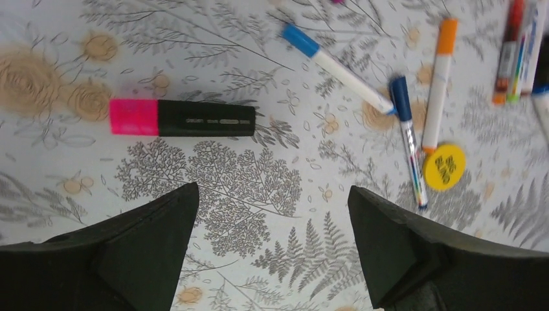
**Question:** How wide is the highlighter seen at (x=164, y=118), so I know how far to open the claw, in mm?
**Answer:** About 26 mm, judging by the image.

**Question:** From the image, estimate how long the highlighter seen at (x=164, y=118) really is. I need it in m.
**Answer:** 0.103 m.

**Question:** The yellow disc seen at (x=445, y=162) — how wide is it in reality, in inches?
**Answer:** That'd be about 2.0 in.

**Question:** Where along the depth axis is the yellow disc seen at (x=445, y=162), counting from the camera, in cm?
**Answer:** Roughly 28.6 cm.

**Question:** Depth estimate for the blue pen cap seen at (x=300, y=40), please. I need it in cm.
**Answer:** Somewhere near 21.7 cm.

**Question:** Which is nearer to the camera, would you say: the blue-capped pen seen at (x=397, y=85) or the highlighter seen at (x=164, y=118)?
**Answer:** Should be the highlighter.

